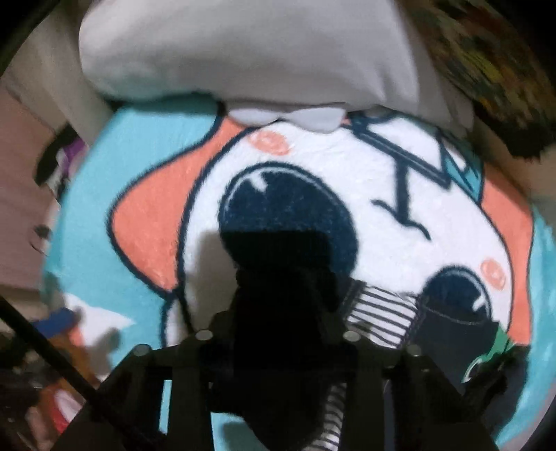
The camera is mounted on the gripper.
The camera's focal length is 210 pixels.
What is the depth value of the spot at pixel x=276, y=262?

Along the camera's viewing axis, the spot at pixel x=276, y=262 is 0.141 metres out.

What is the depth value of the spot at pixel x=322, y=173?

Along the camera's viewing axis, the spot at pixel x=322, y=173 is 0.155 metres out.

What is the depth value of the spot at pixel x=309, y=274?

Along the camera's viewing axis, the spot at pixel x=309, y=274 is 0.130 metres out.

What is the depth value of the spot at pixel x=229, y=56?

Along the camera's viewing axis, the spot at pixel x=229, y=56 is 0.106 metres out.

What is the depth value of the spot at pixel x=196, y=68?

Along the camera's viewing axis, the spot at pixel x=196, y=68 is 0.117 metres out.

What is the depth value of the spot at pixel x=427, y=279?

Along the camera's viewing axis, the spot at pixel x=427, y=279 is 0.130 metres out.

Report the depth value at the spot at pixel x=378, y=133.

The camera sees the spot at pixel x=378, y=133 at a depth of 0.159 metres.

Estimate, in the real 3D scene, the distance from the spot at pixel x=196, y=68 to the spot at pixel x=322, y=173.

Measured in 3D, the distance from the spot at pixel x=196, y=68 to the spot at pixel x=322, y=173 is 0.131 metres.

